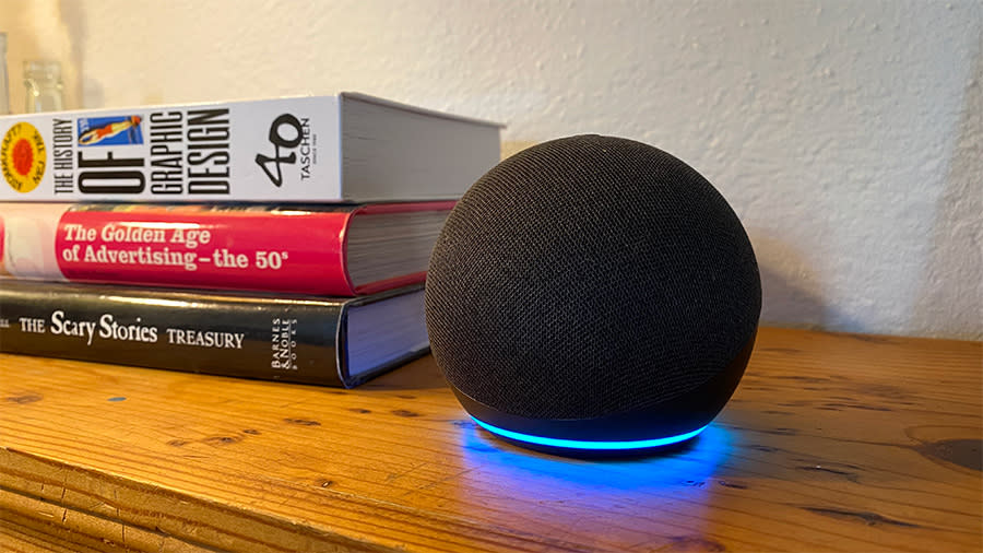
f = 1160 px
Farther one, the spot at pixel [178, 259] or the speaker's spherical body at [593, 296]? I think the spot at pixel [178, 259].
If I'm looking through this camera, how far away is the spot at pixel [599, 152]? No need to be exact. 0.36 metres, roughly.
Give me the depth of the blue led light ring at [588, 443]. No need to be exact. It's 0.35 metres away.
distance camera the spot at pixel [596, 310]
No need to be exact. I'd estimate 0.33 metres.
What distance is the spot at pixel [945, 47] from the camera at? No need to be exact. Maybe 0.50 metres.
